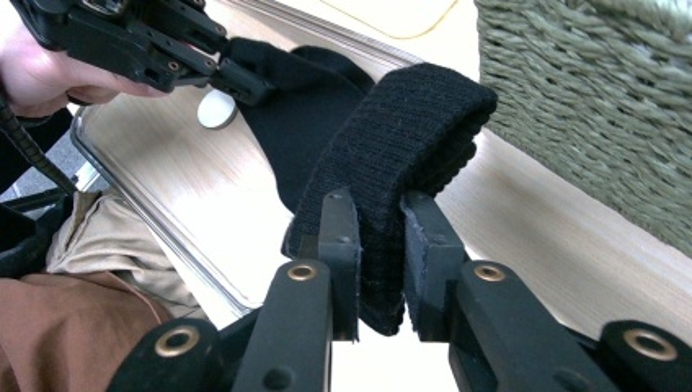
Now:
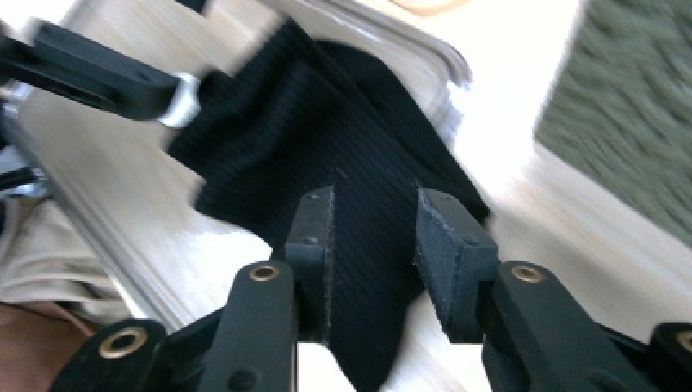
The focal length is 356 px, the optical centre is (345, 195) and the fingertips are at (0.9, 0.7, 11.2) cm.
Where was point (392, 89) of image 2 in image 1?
[365, 78]
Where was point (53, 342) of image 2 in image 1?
[112, 301]
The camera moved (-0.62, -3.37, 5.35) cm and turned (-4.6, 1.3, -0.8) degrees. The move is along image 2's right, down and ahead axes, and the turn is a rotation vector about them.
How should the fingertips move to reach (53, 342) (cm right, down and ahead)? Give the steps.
In image 1: (112, 301)
Lens distortion: small
Corrected for the turn = (112, 301) rotated by (4.6, -1.3, 0.8) degrees = (104, 269)
Parallax in y = 269 - 342 = -73 px
Pixels from centre = 269 - 195 = 74 px
Depth = (focal length * move down - pixels from centre * move ahead) / parallax = (356 * (-3.37) - 74 * 5.35) / (-73) = (-1199.72 - 395.9) / (-73) = -1595.62 / (-73) = 21.9 cm
Right of the camera ~ -18.2 cm
Down from the camera ~ 9.1 cm
Offset = (right, down, depth) - fingertips = (-18.2, 9.1, 21.9) - (0.9, 0.7, 11.2) = (-19.1, 8.4, 10.7) cm
Would closing now pinch that exact spot? no
